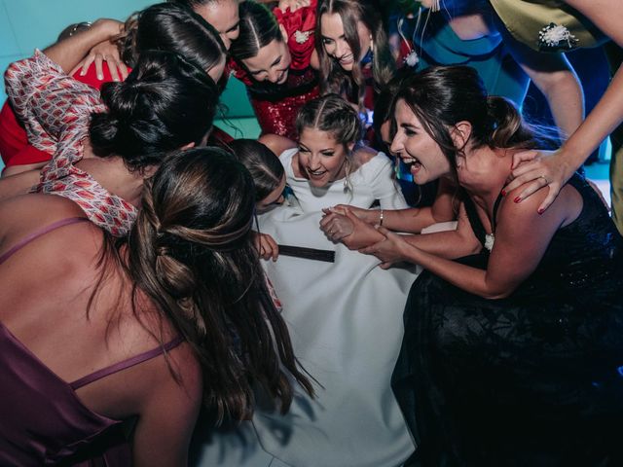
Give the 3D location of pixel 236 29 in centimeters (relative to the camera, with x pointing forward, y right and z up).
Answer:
(220, -34, 92)

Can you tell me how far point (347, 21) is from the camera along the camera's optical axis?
2.27 metres

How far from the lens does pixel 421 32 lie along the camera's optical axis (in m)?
2.36

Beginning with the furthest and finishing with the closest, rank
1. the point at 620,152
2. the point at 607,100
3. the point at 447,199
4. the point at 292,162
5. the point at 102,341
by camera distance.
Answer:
the point at 292,162 > the point at 447,199 > the point at 620,152 > the point at 607,100 > the point at 102,341

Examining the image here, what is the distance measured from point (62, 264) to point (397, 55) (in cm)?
198

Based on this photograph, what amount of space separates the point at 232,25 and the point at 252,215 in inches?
53.3

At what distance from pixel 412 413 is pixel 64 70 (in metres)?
1.81

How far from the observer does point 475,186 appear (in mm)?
1625

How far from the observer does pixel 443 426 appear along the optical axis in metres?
1.54

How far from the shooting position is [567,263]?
1560 mm

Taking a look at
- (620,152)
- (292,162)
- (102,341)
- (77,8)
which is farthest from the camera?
(77,8)

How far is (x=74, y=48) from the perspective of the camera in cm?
192

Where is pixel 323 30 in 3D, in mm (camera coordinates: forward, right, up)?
(2352, 58, 975)

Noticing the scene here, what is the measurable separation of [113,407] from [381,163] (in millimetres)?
1644

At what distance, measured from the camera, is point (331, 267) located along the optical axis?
1.82 m

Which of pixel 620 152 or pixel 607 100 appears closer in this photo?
pixel 607 100

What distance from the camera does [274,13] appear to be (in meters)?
2.60

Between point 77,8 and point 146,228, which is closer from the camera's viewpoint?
point 146,228

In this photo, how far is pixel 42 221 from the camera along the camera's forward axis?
103 centimetres

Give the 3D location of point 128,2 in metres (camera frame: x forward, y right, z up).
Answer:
(4.69, -1.75, 2.21)

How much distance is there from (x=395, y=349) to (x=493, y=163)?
27.9 inches

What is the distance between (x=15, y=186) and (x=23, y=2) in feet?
11.1

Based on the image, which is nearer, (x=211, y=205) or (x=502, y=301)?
(x=211, y=205)
